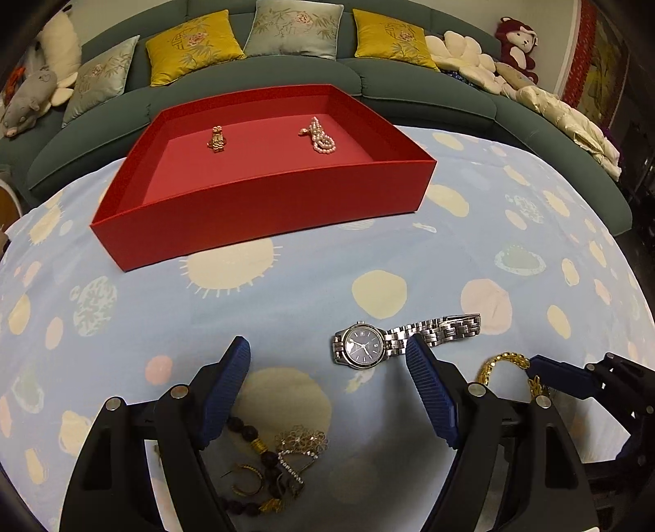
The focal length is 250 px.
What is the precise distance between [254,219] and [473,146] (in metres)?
0.36

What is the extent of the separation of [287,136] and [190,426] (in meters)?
0.29

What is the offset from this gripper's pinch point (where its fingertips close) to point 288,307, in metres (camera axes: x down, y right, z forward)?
(-0.017, -0.022, 0.010)

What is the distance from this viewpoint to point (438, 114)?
0.77 m

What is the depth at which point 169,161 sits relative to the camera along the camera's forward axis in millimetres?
228

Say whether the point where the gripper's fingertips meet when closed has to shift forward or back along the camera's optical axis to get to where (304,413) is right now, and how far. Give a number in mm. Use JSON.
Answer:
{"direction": "back", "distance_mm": 22}

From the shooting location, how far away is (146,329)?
0.12 meters

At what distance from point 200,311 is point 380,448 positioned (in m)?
0.12

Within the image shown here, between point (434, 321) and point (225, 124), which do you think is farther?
point (225, 124)

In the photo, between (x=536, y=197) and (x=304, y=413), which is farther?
(x=536, y=197)

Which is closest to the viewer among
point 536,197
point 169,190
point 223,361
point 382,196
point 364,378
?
point 223,361

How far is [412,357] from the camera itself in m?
0.11

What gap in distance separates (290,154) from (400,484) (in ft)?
0.92

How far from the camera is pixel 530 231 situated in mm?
208

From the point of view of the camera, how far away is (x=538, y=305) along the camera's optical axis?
15.3cm

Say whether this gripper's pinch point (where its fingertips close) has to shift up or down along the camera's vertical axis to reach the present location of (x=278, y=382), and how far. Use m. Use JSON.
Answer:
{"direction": "down", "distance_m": 0.018}

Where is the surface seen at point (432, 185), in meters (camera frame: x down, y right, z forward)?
(-0.088, 0.102, 0.226)

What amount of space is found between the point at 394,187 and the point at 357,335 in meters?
0.10

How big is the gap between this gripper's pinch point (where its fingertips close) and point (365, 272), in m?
0.05

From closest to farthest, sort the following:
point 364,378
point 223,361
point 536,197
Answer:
1. point 223,361
2. point 364,378
3. point 536,197

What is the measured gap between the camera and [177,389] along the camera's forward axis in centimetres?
7.1

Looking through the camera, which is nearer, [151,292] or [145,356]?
[145,356]

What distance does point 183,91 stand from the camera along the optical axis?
54.3 centimetres

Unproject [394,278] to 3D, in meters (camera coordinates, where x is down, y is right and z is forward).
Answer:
(0.002, 0.042, 0.158)

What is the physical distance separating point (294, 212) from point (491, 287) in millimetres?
150

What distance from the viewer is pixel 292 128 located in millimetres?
280

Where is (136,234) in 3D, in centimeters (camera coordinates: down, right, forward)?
(-2.5, -11.9, 12.3)
